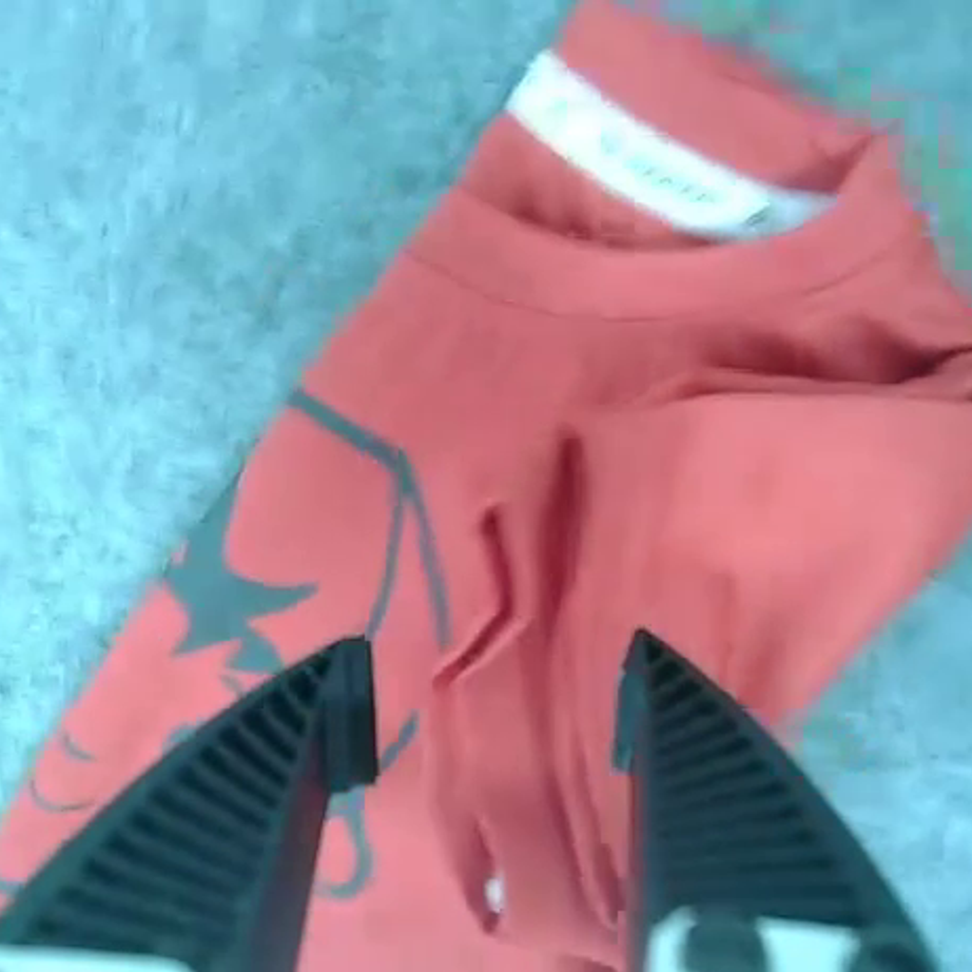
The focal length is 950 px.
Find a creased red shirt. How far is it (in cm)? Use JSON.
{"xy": [665, 422], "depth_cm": 17.8}
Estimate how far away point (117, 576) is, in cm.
22.7
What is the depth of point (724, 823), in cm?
9.2
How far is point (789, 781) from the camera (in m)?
0.097
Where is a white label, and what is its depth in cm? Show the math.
Location: (644, 171)
Opposite edges: (515, 90), (787, 229)
Apparent size = √((787 - 515)² + (229 - 90)²) = 305 px
Actual size ≈ 6.3 cm
Depth = focal length · actual size / apparent size = 950 · 6.3 / 305 = 19.6 cm
